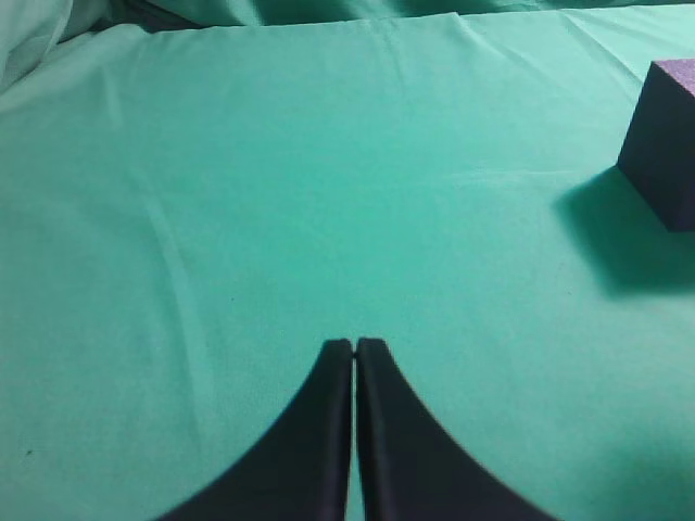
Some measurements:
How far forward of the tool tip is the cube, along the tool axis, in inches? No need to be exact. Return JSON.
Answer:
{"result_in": 9}
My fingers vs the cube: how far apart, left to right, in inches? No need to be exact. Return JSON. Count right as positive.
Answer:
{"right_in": 7}
